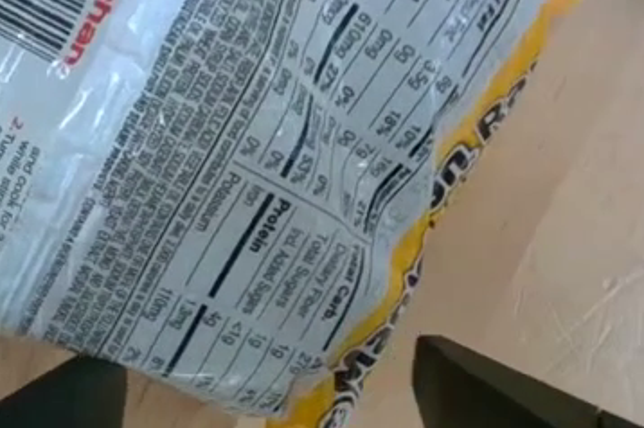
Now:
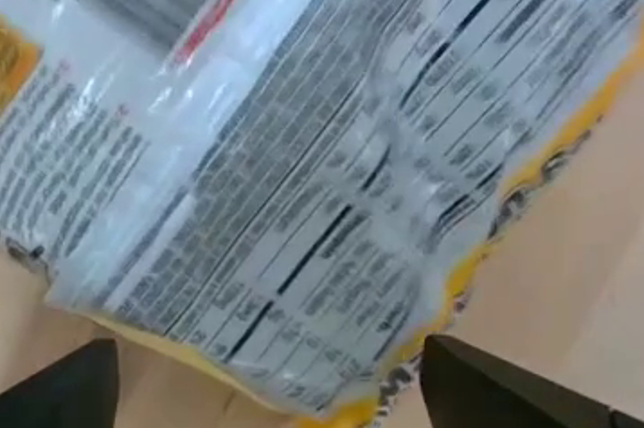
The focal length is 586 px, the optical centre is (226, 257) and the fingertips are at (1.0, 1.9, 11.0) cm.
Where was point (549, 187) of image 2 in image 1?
[489, 143]
